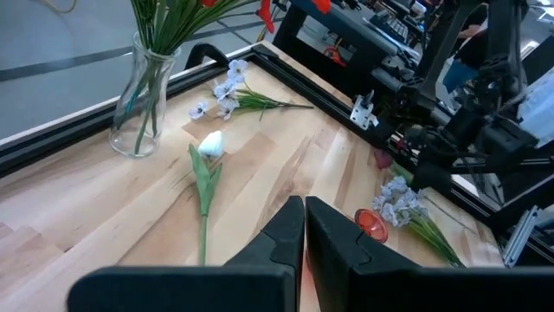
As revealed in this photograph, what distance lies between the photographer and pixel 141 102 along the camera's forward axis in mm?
306

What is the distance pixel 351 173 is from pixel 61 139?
1.501 feet

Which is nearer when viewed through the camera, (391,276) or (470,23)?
(391,276)

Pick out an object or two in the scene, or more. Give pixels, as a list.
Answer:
- clear glass vase (138, 109)

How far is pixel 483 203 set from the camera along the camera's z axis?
2.338 ft

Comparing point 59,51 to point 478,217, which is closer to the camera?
point 478,217

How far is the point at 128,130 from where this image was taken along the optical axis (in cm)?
32.6

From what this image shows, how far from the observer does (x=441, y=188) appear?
0.497m

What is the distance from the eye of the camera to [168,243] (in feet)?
0.961

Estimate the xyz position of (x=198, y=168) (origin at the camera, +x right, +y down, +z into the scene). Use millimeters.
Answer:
(-103, 13, 359)

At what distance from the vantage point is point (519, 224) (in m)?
0.630

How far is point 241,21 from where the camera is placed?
131.65 inches

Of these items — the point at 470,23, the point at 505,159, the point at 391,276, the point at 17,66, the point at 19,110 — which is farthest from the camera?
the point at 17,66

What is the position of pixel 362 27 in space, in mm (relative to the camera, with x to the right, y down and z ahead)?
(267, -423, 899)

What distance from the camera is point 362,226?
30.5 cm

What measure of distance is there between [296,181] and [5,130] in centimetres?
139.7

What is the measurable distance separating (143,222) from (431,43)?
63.9 centimetres

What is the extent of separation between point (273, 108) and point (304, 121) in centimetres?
7.3
